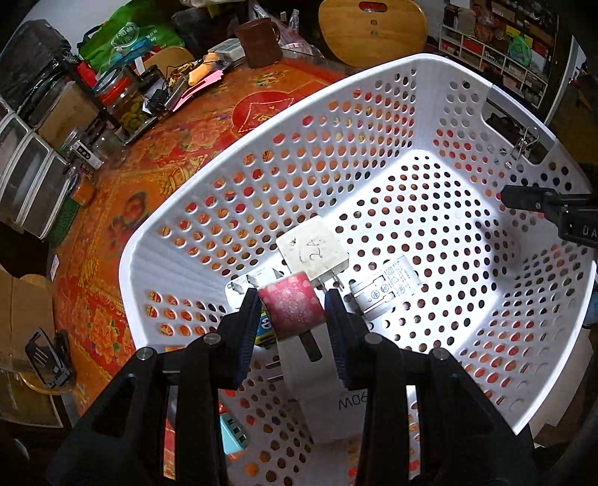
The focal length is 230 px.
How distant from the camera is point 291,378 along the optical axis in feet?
0.501

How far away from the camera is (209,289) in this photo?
201 mm

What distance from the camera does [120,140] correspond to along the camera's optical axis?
18.02 inches

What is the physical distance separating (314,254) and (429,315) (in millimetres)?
129

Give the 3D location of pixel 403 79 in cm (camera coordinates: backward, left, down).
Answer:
(-16.2, -10.5, -14.7)

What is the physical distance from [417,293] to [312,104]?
188 mm

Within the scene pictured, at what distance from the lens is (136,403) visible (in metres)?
0.042

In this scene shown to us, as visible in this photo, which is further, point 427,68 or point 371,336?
point 427,68

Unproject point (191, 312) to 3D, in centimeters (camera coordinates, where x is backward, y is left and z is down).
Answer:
(-16.0, 7.8, 5.9)

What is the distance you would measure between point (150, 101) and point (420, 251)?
668mm

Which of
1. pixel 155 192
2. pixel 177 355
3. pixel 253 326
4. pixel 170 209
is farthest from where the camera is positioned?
pixel 155 192

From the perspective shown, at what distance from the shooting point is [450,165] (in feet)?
0.740

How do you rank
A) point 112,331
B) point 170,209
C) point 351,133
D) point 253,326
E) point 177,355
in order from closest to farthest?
point 177,355, point 253,326, point 170,209, point 351,133, point 112,331

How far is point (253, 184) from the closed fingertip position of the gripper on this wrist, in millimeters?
86

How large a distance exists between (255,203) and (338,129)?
9.2cm

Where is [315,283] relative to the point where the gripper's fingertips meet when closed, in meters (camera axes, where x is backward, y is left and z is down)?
(-0.076, -0.022, 0.008)

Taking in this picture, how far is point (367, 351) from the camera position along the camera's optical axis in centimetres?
7.3

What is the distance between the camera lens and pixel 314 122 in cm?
15.5

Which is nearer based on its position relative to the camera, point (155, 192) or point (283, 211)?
point (283, 211)

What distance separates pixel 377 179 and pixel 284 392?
24.2 centimetres

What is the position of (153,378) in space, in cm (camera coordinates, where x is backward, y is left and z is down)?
(-5.5, 4.6, 4.7)

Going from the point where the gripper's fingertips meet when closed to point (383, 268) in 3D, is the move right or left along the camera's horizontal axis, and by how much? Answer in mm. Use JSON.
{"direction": "right", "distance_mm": 71}

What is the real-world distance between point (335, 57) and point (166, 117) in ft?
2.743

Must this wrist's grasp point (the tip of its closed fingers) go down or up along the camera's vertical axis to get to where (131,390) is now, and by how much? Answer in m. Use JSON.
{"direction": "down", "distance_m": 0.018}

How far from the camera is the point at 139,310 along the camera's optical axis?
111mm

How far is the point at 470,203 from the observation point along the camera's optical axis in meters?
0.208

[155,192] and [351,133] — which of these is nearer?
[351,133]
